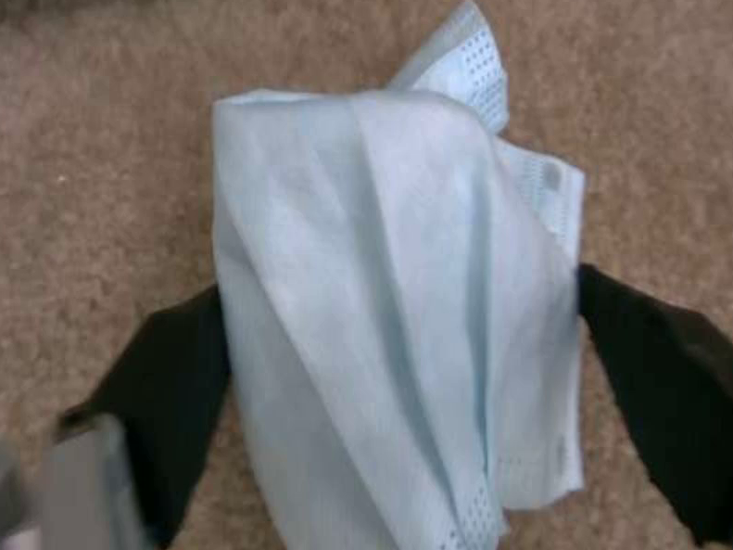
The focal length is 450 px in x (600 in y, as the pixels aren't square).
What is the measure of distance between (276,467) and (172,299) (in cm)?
5.1

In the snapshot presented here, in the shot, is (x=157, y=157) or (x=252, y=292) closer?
(x=252, y=292)

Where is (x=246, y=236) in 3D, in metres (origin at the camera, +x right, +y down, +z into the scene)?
(-0.026, -0.006, 0.100)

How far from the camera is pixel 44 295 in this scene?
0.129 metres

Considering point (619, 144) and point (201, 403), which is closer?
point (201, 403)

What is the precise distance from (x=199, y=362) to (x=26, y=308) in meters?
0.067

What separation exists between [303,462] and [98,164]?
96mm

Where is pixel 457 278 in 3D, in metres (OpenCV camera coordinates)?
(0.020, 0.001, 0.100)

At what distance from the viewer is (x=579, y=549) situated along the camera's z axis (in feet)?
0.369

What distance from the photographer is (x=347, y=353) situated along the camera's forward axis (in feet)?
0.321

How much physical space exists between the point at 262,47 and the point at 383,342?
0.314 ft

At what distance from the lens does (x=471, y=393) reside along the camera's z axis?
101mm

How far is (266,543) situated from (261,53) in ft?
0.373

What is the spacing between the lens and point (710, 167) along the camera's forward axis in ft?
0.474

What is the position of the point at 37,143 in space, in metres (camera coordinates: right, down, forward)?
(-0.101, -0.030, 0.142)

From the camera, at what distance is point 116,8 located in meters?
0.157

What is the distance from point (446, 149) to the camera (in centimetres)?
10.2

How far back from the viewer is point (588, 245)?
13.6 centimetres

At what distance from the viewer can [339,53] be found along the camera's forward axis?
0.506 ft
